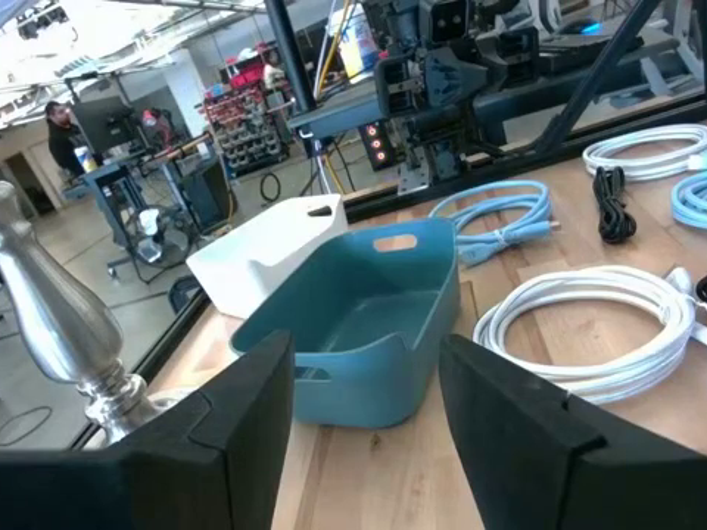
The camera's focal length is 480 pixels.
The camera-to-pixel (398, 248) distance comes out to 50cm.
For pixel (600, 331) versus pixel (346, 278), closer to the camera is pixel (600, 331).
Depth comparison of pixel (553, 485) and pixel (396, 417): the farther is pixel (396, 417).
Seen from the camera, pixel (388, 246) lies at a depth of 54cm.
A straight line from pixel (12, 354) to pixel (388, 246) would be 420cm long.
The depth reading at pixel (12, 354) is 362cm.
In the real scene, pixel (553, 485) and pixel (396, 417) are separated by 28cm, point to point.
